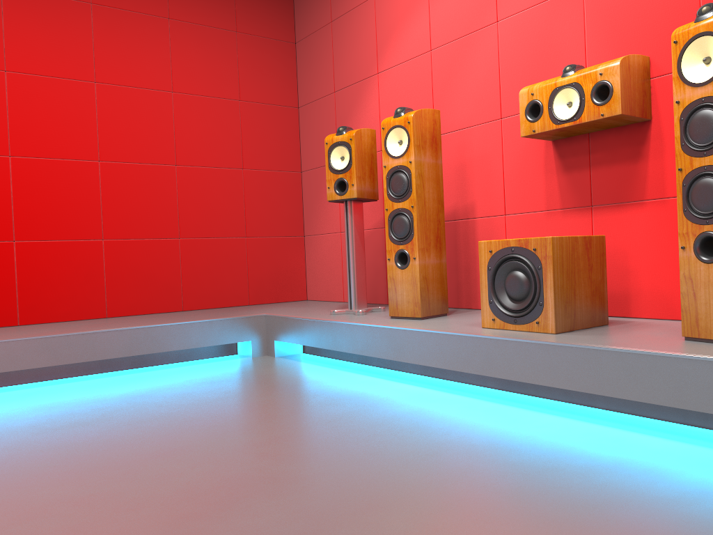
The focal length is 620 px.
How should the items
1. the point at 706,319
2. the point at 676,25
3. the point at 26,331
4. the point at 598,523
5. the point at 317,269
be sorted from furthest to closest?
the point at 317,269
the point at 26,331
the point at 676,25
the point at 706,319
the point at 598,523

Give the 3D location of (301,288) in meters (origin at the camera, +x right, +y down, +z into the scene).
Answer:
(-0.43, 0.16, 4.80)

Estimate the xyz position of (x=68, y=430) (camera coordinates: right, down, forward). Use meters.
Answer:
(-1.02, 0.57, 2.18)

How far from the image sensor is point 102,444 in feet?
6.52

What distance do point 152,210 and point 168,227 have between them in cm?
15

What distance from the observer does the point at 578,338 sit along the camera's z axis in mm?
2130

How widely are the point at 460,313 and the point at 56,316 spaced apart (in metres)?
2.44

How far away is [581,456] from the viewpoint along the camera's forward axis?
1667 millimetres

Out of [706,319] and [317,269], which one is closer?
[706,319]

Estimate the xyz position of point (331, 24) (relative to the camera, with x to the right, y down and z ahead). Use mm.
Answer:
(-181, -1730, 4403)

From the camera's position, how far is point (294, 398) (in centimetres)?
252

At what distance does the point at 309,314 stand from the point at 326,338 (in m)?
0.40

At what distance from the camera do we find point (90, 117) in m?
3.90

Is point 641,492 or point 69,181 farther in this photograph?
point 69,181

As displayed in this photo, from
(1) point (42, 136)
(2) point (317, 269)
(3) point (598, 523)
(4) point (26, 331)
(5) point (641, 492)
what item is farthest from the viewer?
(2) point (317, 269)

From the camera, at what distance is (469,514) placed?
1328mm

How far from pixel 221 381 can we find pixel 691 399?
2.02m

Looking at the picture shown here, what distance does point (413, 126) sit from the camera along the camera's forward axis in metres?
2.97

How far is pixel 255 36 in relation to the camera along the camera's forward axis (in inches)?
181

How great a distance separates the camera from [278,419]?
7.24 feet

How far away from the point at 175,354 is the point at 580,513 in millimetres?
2749

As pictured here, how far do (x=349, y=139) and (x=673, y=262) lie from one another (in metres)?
1.73

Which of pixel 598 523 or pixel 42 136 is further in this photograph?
pixel 42 136
